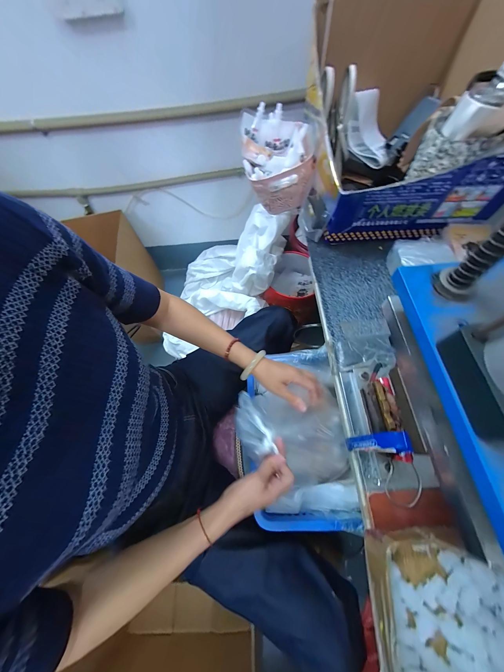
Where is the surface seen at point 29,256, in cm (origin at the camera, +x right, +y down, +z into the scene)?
(-19.3, -6.9, 19.7)

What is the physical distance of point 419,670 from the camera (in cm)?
24.9

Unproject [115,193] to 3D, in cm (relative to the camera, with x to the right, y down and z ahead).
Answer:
(-60.9, -63.6, 101.1)

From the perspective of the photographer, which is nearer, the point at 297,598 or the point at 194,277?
the point at 297,598

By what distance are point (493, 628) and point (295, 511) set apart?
11.47 inches

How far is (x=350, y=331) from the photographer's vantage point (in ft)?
1.484

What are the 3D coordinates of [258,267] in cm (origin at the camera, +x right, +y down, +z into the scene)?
(2.4, -25.3, 83.5)

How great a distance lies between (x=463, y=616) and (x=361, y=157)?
0.882 m

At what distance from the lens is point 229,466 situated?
1.826 ft

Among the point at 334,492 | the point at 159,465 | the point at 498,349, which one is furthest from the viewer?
the point at 334,492

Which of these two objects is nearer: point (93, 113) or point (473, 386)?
point (473, 386)

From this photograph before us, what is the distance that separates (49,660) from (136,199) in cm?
127.7

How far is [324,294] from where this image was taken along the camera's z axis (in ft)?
1.641

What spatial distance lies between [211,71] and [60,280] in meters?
1.498

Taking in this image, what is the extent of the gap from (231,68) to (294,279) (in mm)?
987

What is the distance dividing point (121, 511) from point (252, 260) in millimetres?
770

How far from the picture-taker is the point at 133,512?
329 mm

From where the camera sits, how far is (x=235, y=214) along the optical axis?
1.122 m

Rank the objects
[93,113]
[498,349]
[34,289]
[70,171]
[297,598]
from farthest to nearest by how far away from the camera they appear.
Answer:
[70,171] > [93,113] > [297,598] > [34,289] > [498,349]

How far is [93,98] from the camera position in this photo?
2.631 feet

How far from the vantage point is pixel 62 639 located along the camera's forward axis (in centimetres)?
23.8

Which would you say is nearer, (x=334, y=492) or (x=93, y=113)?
(x=334, y=492)

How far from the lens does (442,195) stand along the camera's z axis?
44.7cm
